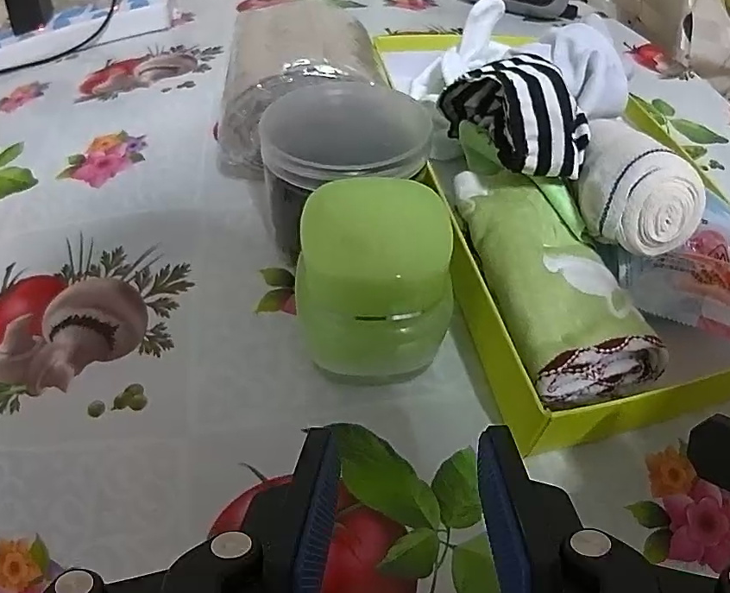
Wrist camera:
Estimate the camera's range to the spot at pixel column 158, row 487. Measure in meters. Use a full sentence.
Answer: The spot at pixel column 158, row 487 appears at a camera distance of 0.167 metres.
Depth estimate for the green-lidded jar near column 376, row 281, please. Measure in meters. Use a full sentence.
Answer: Looking through the camera, the green-lidded jar near column 376, row 281 is about 0.152 metres away.
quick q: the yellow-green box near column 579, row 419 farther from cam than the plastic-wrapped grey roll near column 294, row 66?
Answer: No
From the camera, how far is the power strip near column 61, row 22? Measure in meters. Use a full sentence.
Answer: Seen from the camera, the power strip near column 61, row 22 lies at a depth of 0.415 metres.
